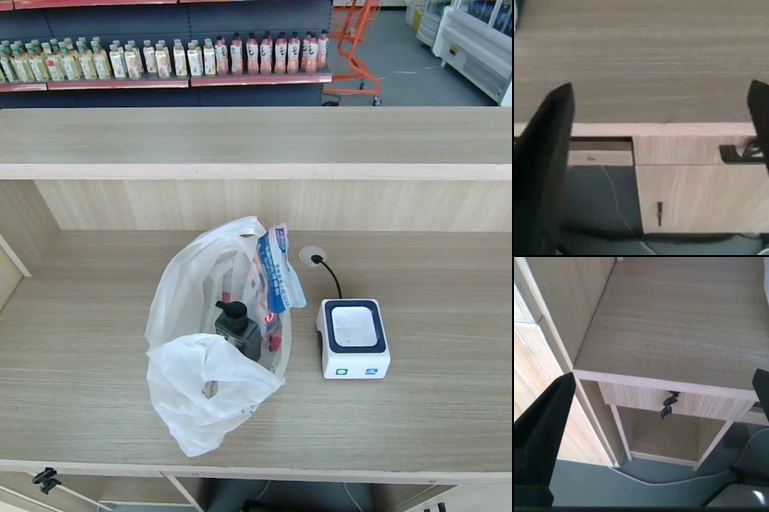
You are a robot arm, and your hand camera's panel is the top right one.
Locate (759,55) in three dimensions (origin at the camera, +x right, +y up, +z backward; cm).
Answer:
(14.2, 8.8, -41.9)

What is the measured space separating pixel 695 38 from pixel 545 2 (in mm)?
210

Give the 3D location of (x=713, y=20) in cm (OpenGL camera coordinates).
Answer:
(9.4, 13.9, -44.5)

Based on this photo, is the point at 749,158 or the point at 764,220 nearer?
the point at 749,158

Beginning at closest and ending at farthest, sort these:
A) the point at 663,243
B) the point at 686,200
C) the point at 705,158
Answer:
the point at 705,158, the point at 686,200, the point at 663,243

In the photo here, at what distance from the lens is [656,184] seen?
1.917ft

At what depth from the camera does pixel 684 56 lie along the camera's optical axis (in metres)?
0.414

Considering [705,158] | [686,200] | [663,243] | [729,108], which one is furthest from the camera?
[663,243]

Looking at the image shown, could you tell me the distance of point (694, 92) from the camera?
1.280 feet

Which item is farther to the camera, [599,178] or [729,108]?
[599,178]

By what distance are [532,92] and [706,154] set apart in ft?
0.773

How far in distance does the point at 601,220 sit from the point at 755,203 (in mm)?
478

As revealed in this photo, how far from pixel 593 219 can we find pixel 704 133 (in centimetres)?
68.8

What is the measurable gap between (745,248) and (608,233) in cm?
37.7

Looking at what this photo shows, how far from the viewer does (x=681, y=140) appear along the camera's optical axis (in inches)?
16.83

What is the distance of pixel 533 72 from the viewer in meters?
0.398

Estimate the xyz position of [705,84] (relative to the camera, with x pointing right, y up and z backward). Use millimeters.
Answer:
(73, 49, -395)

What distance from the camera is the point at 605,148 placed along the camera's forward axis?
0.448 meters

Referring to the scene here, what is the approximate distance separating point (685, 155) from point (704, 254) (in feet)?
1.926

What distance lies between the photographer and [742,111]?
0.382 m

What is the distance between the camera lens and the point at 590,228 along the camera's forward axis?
38.48 inches

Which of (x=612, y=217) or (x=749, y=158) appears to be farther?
(x=612, y=217)

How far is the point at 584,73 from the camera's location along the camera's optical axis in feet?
1.308
